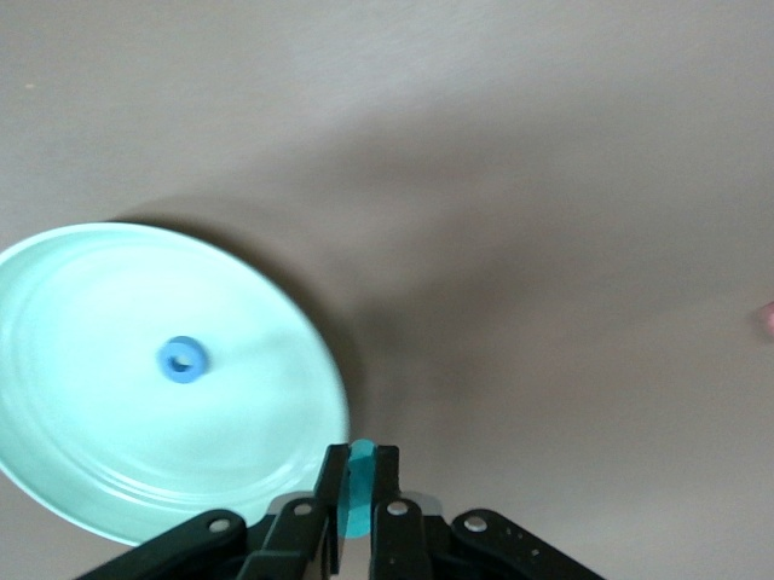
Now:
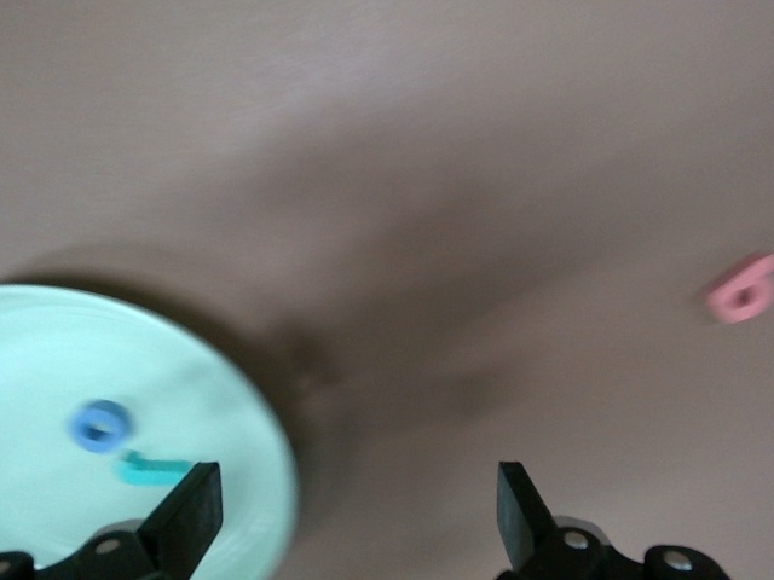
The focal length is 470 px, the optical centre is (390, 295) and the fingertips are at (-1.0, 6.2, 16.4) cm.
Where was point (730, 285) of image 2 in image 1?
out of view
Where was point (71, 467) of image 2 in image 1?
[154, 392]
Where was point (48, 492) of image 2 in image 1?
[135, 413]
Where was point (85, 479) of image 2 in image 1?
[166, 405]
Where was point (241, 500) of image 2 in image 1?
[299, 441]
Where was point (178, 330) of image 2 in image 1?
[270, 285]
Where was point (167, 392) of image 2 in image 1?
[248, 338]
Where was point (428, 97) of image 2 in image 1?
[519, 93]
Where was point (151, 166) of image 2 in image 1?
[257, 130]
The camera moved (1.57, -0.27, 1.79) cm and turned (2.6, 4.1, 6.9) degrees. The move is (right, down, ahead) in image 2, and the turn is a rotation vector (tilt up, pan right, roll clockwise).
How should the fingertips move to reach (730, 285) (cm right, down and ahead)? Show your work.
In image 1: out of view, so can't triangulate
Estimated depth: about 22.2 cm
Right of the camera: about 16.3 cm
Down from the camera: about -0.5 cm
Offset = (right, down, depth) - fingertips = (16.3, -0.5, 22.2) - (-1.0, 6.2, 16.4) = (17.3, -6.7, 5.8) cm
If I closed now, would that point be between the fingertips? no
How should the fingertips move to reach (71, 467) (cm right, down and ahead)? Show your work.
In image 1: (154, 392)
Lens distortion: small
With the camera's turn undone = (154, 392) rotated by (-2.6, -4.1, -6.9) degrees = (123, 450)
Disparity in x = 123 - 71 = 52 px
Pixels from centre = 123 - 390 = -267 px
Depth = (focal length * move right - pixels from centre * move ahead) / disparity = (470 * 1.57 - (-267) * 1.79) / 52 = (737.9 - (-477.93)) / 52 = 1215.83 / 52 = 23.4 cm
Right of the camera: about -16.0 cm
Down from the camera: about 8.7 cm
Offset = (right, down, depth) - fingertips = (-16.0, 8.7, 23.4) - (-1.0, 6.2, 16.4) = (-15.0, 2.5, 7.0) cm
If I closed now, would that point be between the fingertips? no
